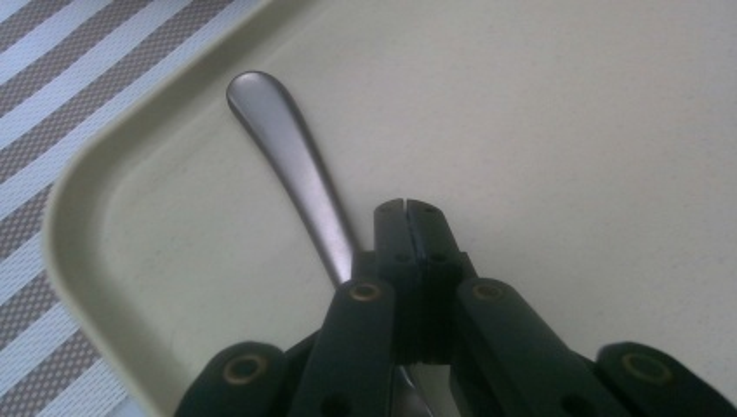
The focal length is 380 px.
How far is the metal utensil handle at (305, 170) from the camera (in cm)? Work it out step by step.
True size ≈ 1.4 cm
Edges: (283, 184), (322, 161)
Apparent size = √((322 − 283)² + (184 − 161)²) = 45 px
Distance from the camera = focal length × true size / apparent size = 380 × 1.4 / 45 = 11.8 cm
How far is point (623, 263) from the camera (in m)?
0.113
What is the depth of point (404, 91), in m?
0.127
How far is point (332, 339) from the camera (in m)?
0.058
